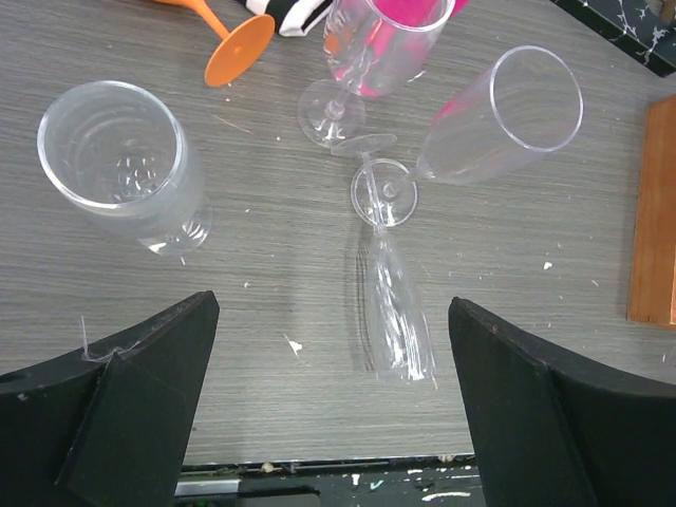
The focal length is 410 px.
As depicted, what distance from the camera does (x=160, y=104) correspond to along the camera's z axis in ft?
0.60

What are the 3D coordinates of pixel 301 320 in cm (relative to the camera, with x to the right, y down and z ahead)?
(-3.3, 5.8, 37.0)

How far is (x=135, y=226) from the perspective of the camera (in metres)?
0.20

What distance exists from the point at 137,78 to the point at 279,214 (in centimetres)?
16.7

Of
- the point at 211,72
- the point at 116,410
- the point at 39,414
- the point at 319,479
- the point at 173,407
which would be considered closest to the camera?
the point at 39,414

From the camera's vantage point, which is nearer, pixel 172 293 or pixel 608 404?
pixel 608 404

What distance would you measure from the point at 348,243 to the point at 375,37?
192mm

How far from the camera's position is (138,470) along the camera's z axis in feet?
0.30

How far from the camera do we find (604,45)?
48.2cm

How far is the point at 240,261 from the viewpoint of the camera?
36.1 centimetres

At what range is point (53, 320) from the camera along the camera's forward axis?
1.057 ft

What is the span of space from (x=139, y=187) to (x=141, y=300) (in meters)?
0.13

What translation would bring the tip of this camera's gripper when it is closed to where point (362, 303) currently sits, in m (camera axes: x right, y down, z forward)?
(0.025, 0.028, 0.235)

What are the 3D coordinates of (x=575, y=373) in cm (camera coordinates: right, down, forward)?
(4.5, 2.2, 7.8)

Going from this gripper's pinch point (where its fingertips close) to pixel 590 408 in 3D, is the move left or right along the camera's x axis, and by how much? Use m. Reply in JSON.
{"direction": "right", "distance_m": 0.043}

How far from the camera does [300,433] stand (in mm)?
362

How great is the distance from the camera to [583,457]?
69 mm

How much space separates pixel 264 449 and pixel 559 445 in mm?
324

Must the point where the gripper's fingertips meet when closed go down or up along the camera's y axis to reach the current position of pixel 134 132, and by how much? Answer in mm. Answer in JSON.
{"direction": "up", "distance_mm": 79}

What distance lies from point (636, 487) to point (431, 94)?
414 millimetres

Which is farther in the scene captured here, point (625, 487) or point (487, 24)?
point (487, 24)

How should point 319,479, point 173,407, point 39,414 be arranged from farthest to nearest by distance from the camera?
point 319,479, point 173,407, point 39,414

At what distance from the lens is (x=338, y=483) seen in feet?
1.20

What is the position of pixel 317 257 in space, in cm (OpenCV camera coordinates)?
(-1.9, 0.1, 37.8)

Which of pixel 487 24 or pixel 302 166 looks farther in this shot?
pixel 487 24

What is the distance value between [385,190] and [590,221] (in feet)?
0.80

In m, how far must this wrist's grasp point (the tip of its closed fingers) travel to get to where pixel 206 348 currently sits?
0.05
